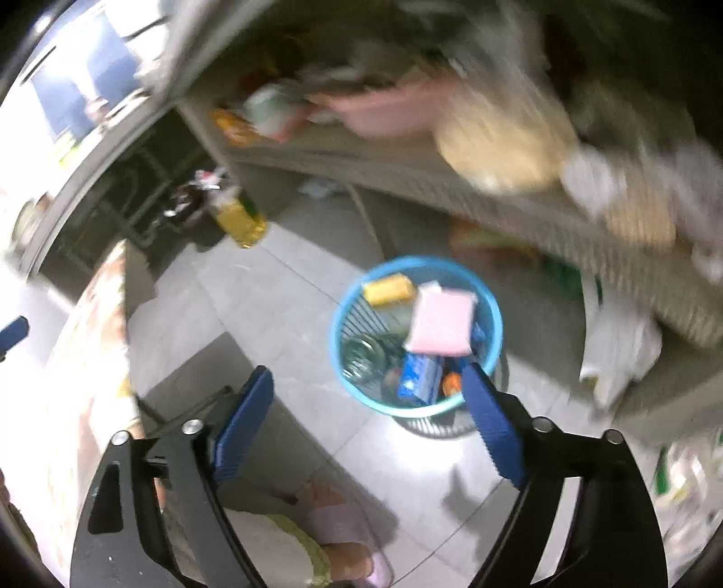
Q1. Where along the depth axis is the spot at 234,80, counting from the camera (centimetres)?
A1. Approximately 65.4 cm.

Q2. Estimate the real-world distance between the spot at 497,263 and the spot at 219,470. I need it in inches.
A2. Approximately 26.2 in.

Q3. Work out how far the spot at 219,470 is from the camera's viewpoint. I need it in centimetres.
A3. Approximately 5.9 cm.

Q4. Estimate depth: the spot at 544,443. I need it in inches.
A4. Approximately 2.4 in.

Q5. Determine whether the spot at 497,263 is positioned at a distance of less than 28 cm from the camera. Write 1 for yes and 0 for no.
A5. 0

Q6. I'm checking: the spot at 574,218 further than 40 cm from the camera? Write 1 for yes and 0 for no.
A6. 0

